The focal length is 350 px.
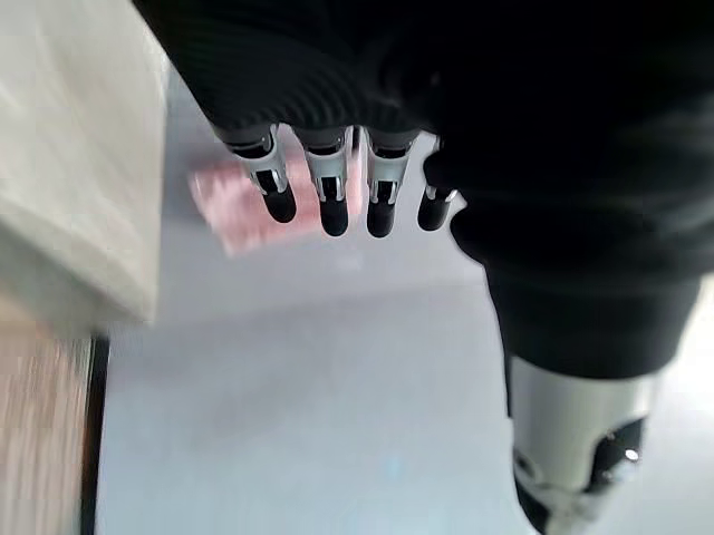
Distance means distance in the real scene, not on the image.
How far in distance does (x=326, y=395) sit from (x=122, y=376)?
2.003 feet

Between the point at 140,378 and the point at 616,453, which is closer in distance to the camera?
the point at 616,453

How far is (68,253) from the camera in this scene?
0.151m

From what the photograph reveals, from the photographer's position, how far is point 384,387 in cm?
109.7

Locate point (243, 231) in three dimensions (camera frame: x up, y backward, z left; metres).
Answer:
(0.109, -0.671, 0.232)

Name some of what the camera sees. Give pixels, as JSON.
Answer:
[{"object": "pink towel", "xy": [240, 205]}]

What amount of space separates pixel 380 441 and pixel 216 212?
77.9cm

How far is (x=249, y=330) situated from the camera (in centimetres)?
114.0

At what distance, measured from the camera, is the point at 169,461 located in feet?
3.183

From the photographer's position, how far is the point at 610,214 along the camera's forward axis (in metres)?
0.051

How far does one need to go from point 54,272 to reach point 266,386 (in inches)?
38.66

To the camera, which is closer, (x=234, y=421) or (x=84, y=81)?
(x=84, y=81)

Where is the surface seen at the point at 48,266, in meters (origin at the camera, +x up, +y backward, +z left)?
(0.009, -0.150, 0.136)

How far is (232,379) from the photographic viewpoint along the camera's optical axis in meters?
1.073

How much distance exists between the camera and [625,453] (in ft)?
0.233

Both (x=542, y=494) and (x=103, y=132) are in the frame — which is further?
(x=103, y=132)

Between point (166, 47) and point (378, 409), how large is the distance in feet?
3.562

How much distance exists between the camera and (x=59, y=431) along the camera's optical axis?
0.854 m
